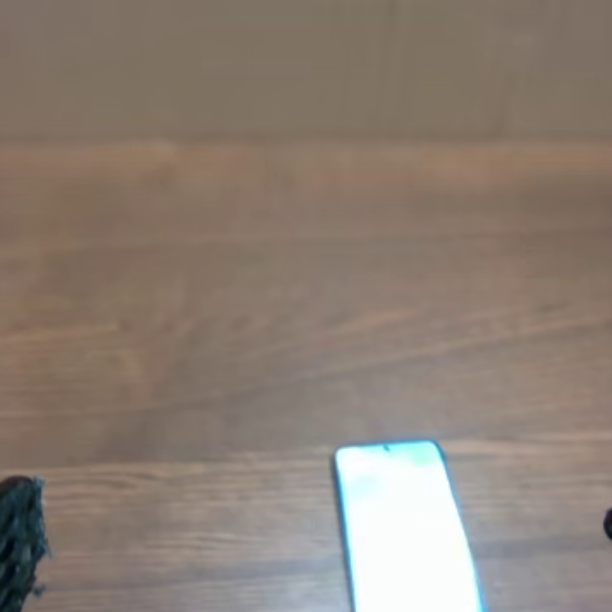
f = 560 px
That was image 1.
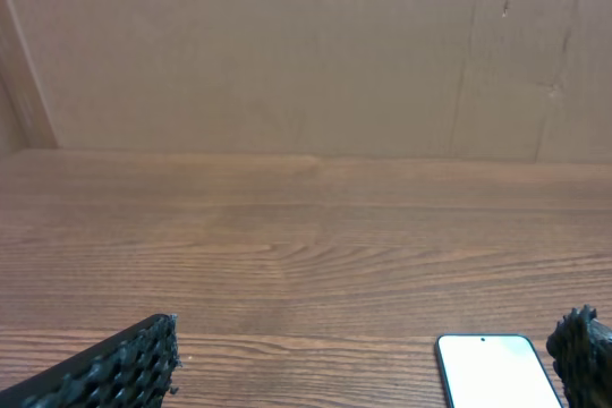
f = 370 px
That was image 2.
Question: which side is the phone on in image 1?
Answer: Right.

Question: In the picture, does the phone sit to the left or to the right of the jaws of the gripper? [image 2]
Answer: Right.

